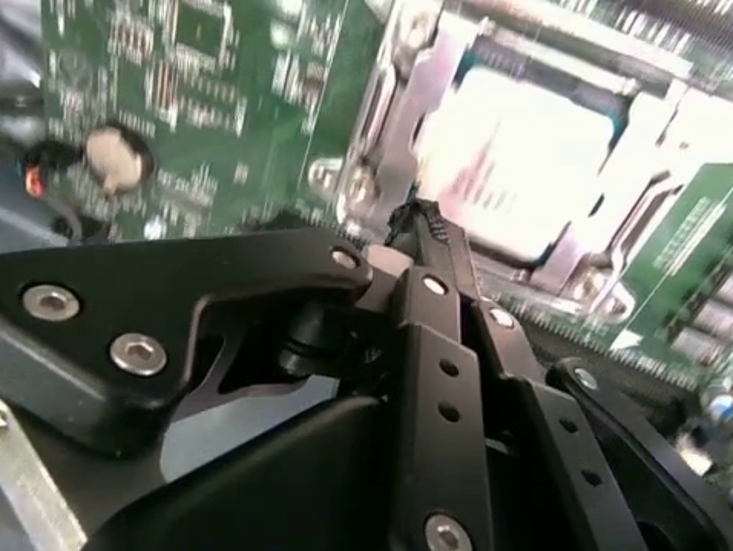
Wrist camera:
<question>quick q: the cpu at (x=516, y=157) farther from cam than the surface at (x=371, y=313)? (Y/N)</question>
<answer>Y.</answer>
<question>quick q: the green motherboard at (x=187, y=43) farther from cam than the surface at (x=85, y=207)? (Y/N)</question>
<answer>N.</answer>
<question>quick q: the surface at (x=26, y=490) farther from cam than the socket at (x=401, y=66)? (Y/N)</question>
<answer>N.</answer>
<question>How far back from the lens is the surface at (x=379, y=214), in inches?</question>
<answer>7.0 in.</answer>
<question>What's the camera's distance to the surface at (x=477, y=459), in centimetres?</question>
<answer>7.8 cm.</answer>
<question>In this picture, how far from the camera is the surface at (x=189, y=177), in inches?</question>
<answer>7.9 in.</answer>
